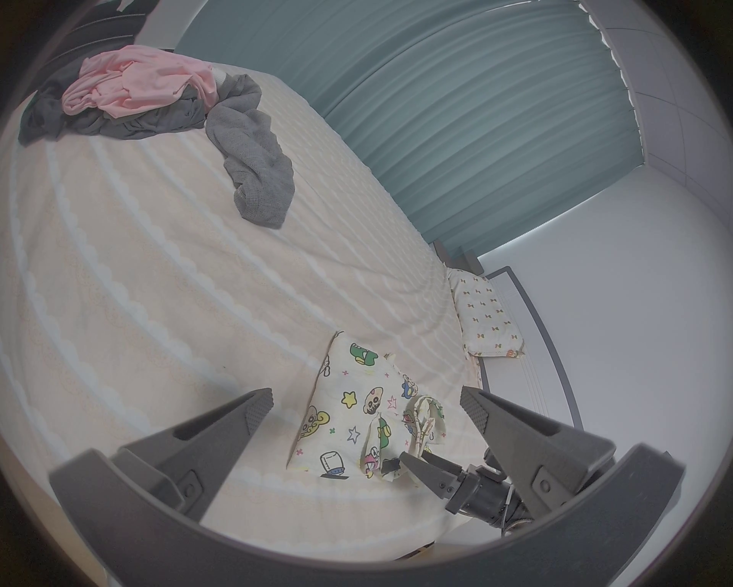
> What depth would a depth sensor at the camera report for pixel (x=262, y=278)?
25.5 cm
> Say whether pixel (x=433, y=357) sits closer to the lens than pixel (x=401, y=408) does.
No
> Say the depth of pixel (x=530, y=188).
117.0 cm
